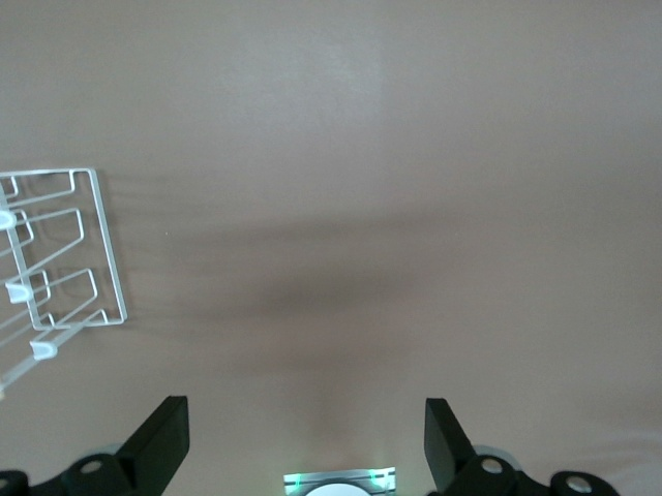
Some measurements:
What depth does the camera see the spot at pixel column 603, row 290 at? Give it in metres. Round it. 0.63
How far is the rack @ column 65, row 259 from the spot at pixel column 476, row 402? Give it in metres. Round it. 0.69
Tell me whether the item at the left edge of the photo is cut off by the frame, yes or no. Yes, it's partly out of view.
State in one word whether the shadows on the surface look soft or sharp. Soft
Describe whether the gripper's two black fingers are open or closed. The two black fingers are open, with a wide gap between them.
Farther one, the spot at pixel column 163, row 361 or the spot at pixel column 68, row 153? spot at pixel column 163, row 361
Could you estimate how far the rack @ column 65, row 259 is from the camera? Give it in metres. Round it. 0.58
